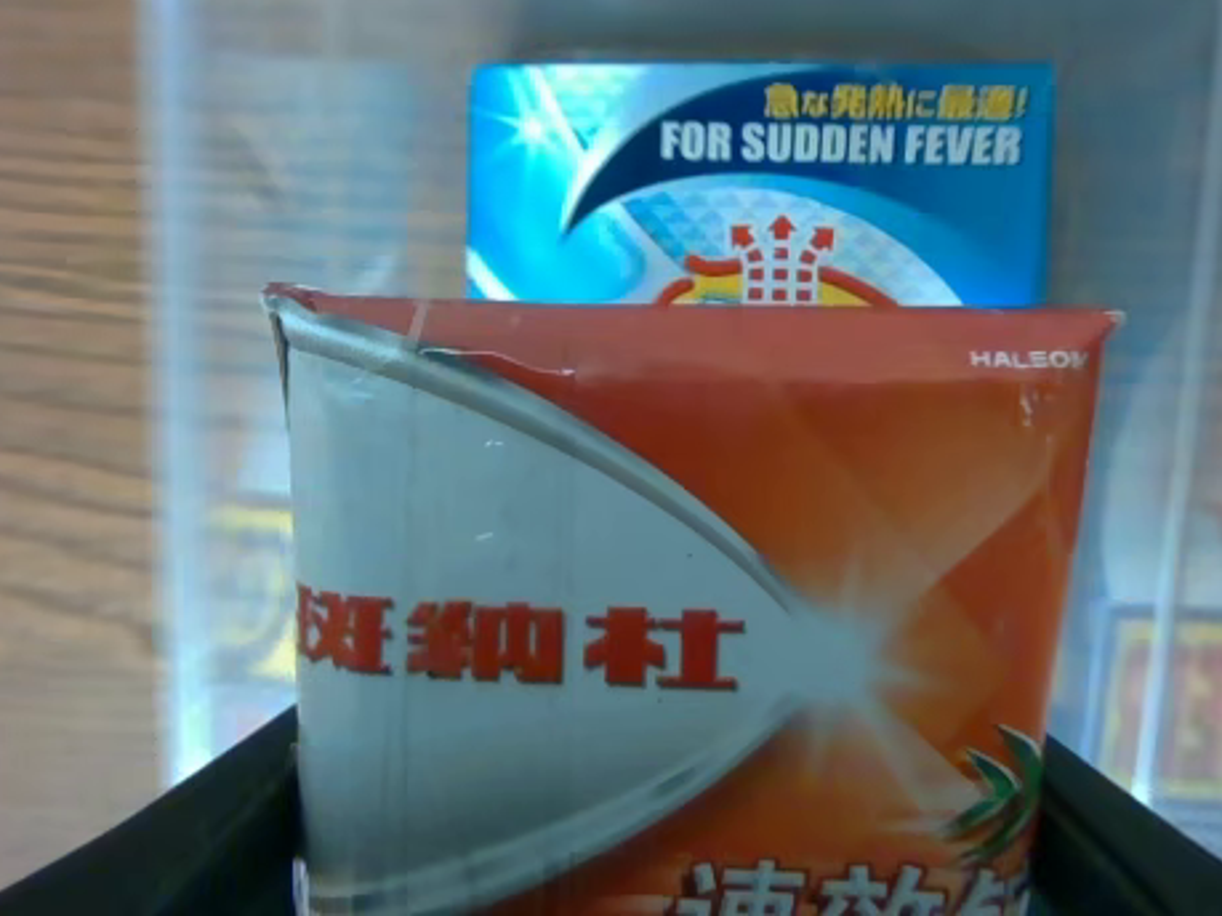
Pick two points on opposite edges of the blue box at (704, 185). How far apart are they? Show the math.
Real size ~ 10.3 cm
Opposite edges: (469, 185), (1047, 185)
Size in the image = 1047 - 469 = 578 px
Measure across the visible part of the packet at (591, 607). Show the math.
Real size ~ 5.8 cm
Opposite edges: (300, 599), (1059, 622)
Size in the image = sqrt((1059 - 300)**2 + (622 - 599)**2) = 759 px
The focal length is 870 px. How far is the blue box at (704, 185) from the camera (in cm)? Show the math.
Depth = focal length * real size / size in the image = 870 * 10.3 / 578 = 15.5 cm
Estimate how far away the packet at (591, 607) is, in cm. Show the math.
Depth = focal length * real size / size in the image = 870 * 5.8 / 759 = 6.6 cm
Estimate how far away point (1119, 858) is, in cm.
6.1
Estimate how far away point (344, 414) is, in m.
0.065
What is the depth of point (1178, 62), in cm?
17.7
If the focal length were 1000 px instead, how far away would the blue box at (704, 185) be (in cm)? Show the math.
Depth = focal length * real size / size in the image = 1000 * 10.3 / 578 = 17.8 cm
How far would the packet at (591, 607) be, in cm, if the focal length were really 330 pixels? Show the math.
Depth = focal length * real size / size in the image = 330 * 5.8 / 759 = 2.5 cm
